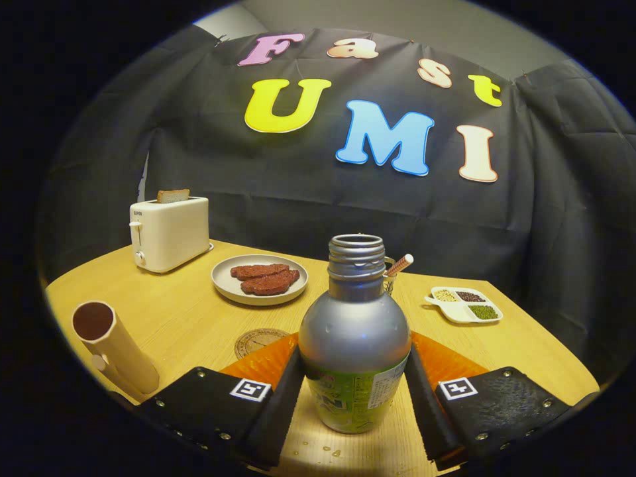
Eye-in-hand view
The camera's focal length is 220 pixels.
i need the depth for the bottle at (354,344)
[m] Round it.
0.09
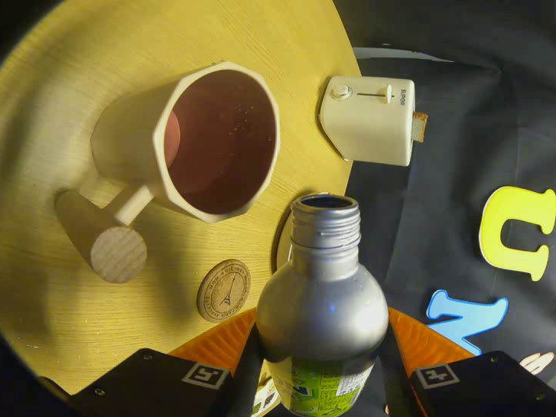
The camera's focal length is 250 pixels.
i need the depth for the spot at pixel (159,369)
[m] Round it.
0.07
